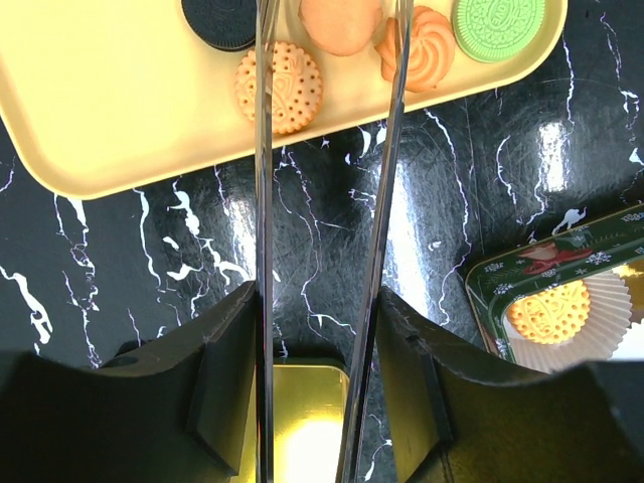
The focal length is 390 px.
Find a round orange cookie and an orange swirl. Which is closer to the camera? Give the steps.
Round orange cookie: pixel (553, 314), depth: about 23.2 cm
Orange swirl: pixel (433, 49), depth: about 20.1 cm
Comparison: 20.1 < 23.2
Closer: orange swirl
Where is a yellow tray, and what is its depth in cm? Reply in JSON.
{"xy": [117, 101], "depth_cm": 22.4}
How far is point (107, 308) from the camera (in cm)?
26.2
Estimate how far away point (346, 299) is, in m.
0.254
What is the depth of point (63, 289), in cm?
26.0
